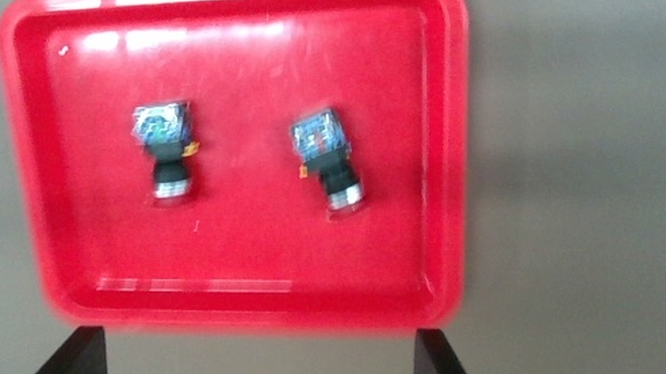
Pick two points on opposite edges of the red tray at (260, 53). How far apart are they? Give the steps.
True span ≈ 33.5 cm
Edges: (16, 149), (464, 149)
Span in the image = 464 − 16 = 448 px
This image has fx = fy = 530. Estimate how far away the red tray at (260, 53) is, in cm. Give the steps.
Depth = focal length × true span / span in the image = 530 × 33.5 / 448 = 39.6 cm
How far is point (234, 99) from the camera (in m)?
0.400
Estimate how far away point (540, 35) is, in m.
0.363
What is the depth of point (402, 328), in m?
0.400
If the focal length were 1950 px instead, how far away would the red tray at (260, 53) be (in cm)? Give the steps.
Depth = focal length × true span / span in the image = 1950 × 33.5 / 448 = 145.8 cm
